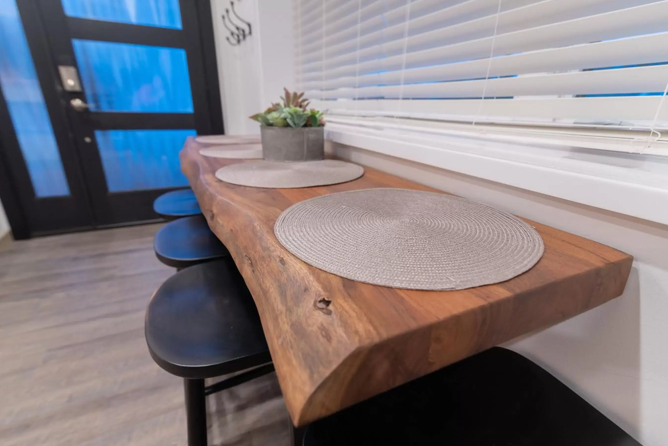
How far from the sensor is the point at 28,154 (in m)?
2.21

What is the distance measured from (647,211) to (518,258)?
18 cm

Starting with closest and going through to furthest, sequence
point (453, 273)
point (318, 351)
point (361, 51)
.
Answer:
point (318, 351) → point (453, 273) → point (361, 51)

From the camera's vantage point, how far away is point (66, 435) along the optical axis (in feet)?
3.15

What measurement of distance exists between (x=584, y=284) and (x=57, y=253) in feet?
9.06

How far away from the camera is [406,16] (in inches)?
34.9

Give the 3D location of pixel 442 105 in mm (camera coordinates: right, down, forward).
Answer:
(301, -324, 825)

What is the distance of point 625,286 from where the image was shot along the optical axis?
0.45m

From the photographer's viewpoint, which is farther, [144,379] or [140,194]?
[140,194]

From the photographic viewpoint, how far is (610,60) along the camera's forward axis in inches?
18.7

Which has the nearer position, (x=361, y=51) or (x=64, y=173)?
(x=361, y=51)

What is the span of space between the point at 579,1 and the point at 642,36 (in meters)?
0.12

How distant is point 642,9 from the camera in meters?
0.43

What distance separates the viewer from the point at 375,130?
107cm

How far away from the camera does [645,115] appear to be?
446mm

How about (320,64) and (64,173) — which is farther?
(64,173)

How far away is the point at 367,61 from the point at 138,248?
1.98m

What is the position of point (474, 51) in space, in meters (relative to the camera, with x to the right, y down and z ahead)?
(0.33, -0.40, 0.70)

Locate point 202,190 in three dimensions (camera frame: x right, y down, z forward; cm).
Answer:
(-34, -8, 80)

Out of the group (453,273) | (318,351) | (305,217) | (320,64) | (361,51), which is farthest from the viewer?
(320,64)

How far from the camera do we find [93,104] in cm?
228

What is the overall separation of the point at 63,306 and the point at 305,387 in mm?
1865

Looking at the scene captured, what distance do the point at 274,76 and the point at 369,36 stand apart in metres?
0.85
